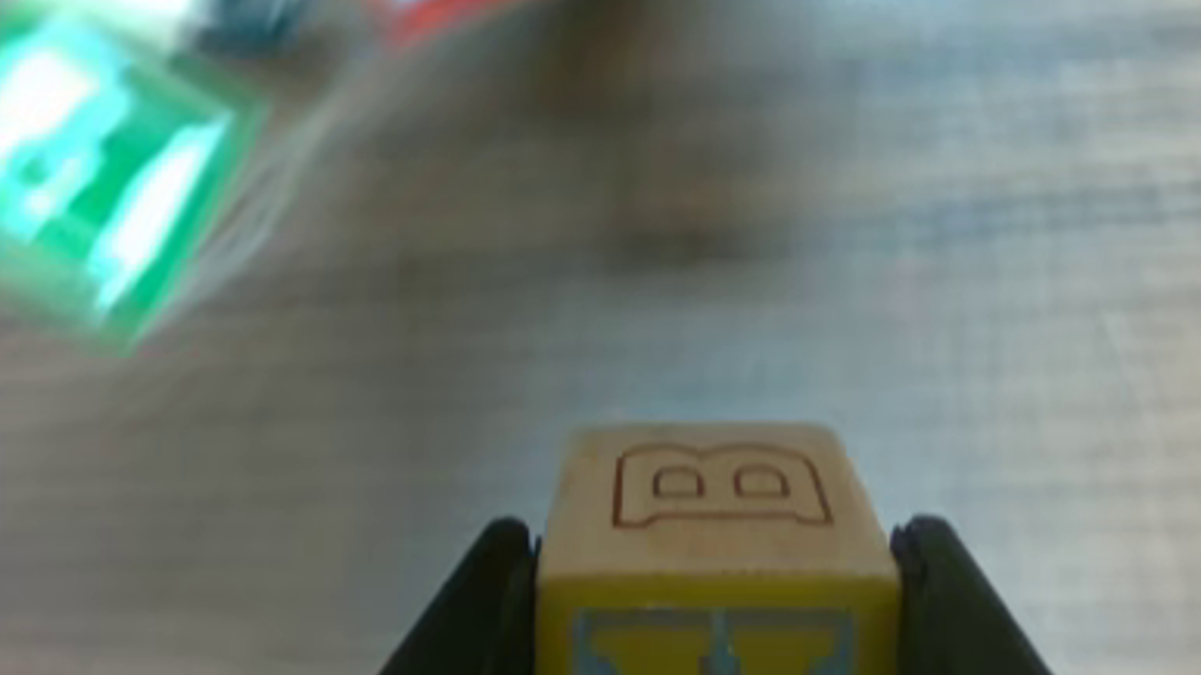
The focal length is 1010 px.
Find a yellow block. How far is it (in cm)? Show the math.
Position in the image: (714, 561)
Endpoints: (539, 601), (897, 601)
Span in pixels = 897 - 539 = 358 px
Actual span ~ 2.8 cm
Distance from the camera = focal length * actual span / span in pixels = 1010 * 2.8 / 358 = 7.9 cm
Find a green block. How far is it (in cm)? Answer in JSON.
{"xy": [85, 141], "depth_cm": 10.8}
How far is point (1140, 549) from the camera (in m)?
0.154
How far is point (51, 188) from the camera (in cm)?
10.9
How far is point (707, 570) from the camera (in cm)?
7.9
